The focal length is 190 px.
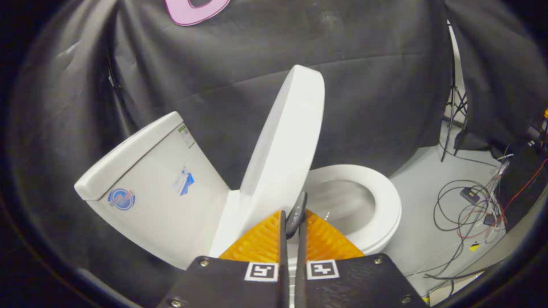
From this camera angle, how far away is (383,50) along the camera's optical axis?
0.527m

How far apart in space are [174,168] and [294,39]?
61.9cm

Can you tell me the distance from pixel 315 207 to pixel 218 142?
540mm

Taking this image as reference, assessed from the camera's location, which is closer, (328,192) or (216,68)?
(328,192)

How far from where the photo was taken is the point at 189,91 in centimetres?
69.2

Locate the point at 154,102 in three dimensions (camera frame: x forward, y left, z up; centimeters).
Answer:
(64.7, 50.9, 23.4)

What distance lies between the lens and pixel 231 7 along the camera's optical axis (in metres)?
0.485

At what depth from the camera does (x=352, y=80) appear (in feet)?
2.036

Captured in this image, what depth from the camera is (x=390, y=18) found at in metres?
0.435

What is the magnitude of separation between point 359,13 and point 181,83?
2.607 feet

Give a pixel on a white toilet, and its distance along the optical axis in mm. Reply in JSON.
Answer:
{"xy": [160, 186], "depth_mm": 331}

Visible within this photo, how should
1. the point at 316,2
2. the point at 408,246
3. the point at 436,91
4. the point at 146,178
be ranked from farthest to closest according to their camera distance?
the point at 436,91 → the point at 408,246 → the point at 316,2 → the point at 146,178

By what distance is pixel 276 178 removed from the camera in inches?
5.15

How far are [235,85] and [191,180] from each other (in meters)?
0.447

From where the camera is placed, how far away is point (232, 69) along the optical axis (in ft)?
2.086

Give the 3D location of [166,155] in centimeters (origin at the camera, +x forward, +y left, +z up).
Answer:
(38.1, 24.7, -0.9)

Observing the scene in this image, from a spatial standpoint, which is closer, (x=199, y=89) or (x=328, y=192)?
(x=328, y=192)

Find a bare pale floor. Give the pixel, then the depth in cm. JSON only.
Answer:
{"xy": [424, 196], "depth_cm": 72.4}

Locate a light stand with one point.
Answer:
(453, 100)

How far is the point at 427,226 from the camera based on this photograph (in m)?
0.576
